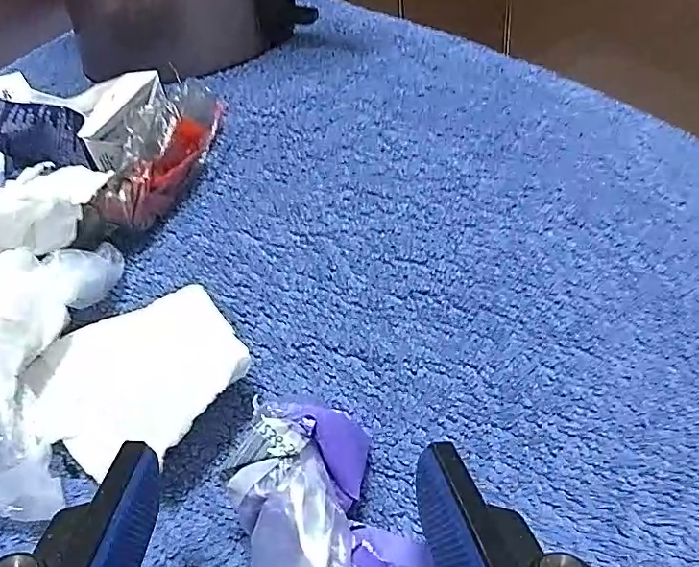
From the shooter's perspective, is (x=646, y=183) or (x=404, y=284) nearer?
(x=404, y=284)

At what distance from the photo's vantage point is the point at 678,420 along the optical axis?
0.528 ft

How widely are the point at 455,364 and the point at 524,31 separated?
94.2 centimetres

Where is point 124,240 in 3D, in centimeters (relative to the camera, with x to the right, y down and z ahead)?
(-9.2, -1.8, 23.0)

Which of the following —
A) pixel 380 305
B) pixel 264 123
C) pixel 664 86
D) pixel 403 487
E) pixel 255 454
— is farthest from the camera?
pixel 664 86

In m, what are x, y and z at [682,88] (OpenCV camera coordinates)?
(0.535, -0.310, 0.797)

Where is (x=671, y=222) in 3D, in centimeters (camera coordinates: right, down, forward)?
(13.8, -2.7, 22.4)

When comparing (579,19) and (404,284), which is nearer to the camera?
(404,284)

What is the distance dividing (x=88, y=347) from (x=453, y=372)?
4.53 inches

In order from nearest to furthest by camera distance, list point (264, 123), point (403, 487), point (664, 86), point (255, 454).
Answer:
1. point (255, 454)
2. point (403, 487)
3. point (264, 123)
4. point (664, 86)

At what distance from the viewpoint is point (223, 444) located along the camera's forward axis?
0.543ft

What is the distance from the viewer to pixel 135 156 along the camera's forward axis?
0.225 m

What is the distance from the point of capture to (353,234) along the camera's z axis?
0.740 ft

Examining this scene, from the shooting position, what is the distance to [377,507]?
15.0 centimetres

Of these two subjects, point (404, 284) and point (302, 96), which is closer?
point (404, 284)

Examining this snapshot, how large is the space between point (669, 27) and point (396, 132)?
2.449ft

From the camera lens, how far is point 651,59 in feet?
2.654

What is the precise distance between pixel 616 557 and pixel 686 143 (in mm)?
221

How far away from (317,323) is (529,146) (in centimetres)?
14.0

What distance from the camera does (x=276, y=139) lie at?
0.274 m

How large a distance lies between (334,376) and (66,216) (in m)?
0.111

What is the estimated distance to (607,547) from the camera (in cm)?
13.6

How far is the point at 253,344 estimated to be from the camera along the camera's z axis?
19.1 centimetres
